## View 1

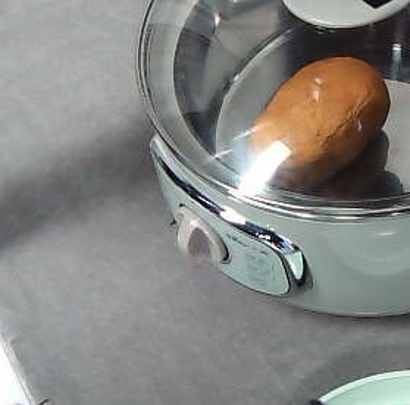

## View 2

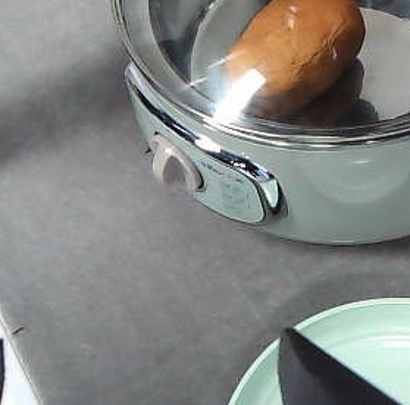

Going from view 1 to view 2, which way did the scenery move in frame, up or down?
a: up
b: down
a: up
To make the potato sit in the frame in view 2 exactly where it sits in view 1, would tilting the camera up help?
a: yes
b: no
a: yes
